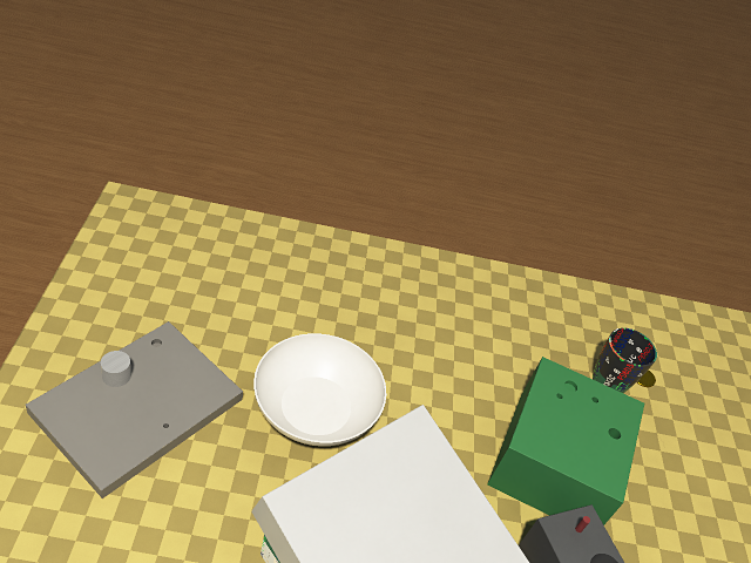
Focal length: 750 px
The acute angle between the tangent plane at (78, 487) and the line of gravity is 90°.
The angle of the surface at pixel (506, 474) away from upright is 0°.
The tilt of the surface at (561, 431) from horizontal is 0°.
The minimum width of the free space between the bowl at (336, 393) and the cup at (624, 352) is 220 mm.
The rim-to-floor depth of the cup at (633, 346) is 46 mm.
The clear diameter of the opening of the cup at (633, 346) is 44 mm.
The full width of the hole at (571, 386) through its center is 12 mm.
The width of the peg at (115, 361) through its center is 23 mm.
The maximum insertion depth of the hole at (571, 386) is 4 mm.
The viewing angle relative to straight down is 46°.
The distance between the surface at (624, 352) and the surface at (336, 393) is 294 mm.
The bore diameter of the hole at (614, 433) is 11 mm.
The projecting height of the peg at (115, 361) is 19 mm.
